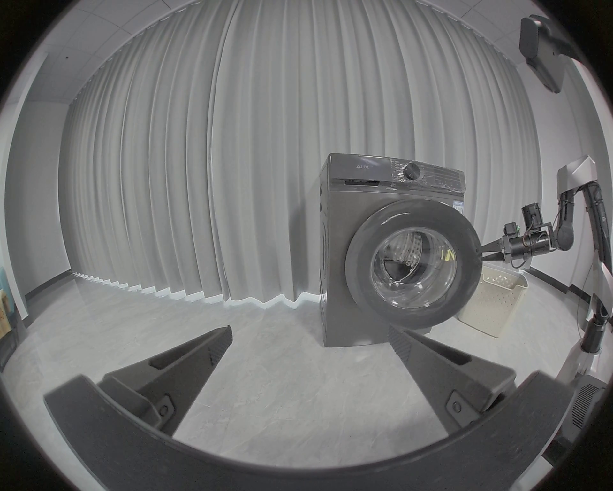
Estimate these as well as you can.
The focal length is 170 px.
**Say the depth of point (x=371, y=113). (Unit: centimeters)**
82cm.

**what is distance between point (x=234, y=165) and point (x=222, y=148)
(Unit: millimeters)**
132mm.

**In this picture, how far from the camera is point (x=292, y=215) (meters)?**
0.95m.

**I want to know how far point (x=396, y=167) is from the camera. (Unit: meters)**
0.50m.

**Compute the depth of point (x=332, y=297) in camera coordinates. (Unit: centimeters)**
64cm.

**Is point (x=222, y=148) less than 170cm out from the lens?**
Yes.

